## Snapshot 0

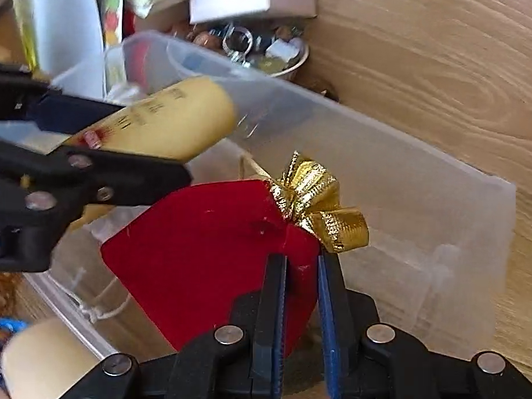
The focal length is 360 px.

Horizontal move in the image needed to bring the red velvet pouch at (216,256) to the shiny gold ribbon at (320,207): right.
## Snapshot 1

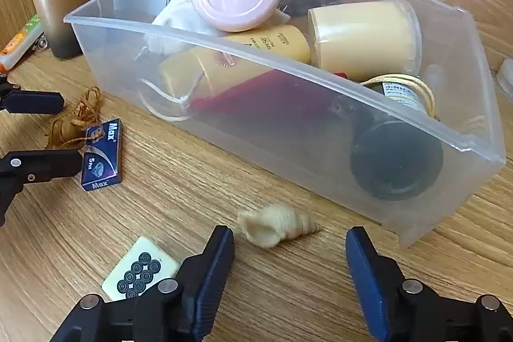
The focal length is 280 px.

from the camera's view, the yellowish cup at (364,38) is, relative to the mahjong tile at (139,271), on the right.
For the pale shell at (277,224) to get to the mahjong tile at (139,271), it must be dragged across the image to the left.
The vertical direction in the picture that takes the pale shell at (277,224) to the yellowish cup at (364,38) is up.
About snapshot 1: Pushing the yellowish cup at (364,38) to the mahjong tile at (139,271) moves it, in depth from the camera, closer
